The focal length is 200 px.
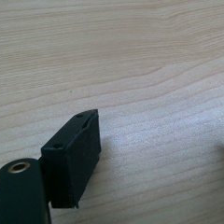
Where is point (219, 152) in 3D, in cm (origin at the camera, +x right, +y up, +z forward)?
(5.6, -2.2, 9.9)

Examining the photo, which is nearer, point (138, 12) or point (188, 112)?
point (188, 112)

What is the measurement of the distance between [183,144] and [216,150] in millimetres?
18

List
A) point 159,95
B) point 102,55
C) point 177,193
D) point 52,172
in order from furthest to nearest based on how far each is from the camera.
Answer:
point 102,55 > point 159,95 > point 177,193 > point 52,172

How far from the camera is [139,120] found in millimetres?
116

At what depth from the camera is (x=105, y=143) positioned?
0.371 feet

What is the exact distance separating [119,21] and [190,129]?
103mm

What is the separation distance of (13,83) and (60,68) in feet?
0.10

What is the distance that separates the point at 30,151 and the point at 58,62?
0.06m

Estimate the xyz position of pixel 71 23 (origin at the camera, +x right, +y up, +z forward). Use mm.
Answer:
(-31, 69, 165)

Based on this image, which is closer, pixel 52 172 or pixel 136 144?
pixel 52 172

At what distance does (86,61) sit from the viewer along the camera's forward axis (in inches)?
5.64

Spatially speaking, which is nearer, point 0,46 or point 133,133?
point 133,133

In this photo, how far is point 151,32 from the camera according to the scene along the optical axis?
0.491ft

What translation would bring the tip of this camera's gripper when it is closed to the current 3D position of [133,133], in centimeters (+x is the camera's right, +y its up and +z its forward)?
(-1.7, -0.4, 0.3)

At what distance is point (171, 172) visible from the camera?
0.10 meters

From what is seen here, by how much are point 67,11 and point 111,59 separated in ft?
0.22

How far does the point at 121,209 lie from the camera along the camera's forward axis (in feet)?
0.31

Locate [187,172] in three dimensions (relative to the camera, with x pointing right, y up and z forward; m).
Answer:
(0.038, -0.031, 0.098)

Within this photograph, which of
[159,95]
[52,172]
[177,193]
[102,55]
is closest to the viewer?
[52,172]

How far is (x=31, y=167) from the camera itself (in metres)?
0.06

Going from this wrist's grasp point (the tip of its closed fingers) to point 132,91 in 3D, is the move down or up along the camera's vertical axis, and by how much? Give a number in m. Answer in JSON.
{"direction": "up", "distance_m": 0.020}

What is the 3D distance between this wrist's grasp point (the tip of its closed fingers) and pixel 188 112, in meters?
0.02

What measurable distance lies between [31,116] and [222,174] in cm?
11.1

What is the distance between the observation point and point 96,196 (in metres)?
0.10

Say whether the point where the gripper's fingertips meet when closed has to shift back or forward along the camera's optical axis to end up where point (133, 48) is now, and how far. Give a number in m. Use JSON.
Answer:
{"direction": "forward", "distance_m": 0.034}

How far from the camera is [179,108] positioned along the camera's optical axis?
0.379 ft
